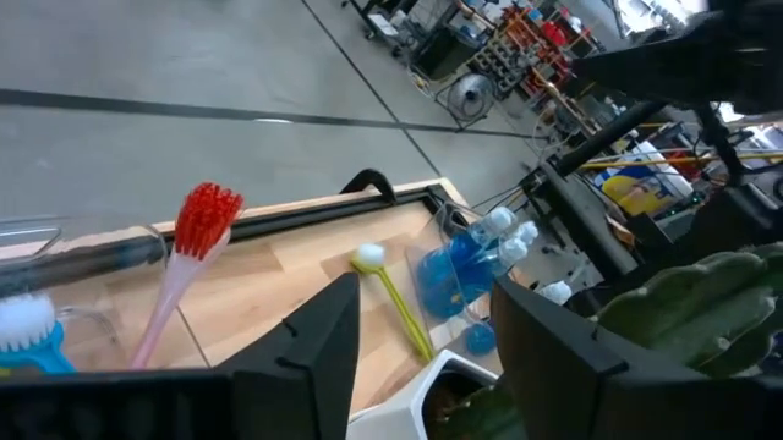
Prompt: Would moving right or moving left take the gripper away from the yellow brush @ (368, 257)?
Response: right

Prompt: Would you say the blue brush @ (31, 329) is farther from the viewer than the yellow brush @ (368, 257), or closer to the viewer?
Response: closer

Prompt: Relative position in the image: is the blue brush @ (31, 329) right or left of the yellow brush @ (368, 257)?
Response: left

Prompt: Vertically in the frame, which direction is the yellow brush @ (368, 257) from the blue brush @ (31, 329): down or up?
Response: up

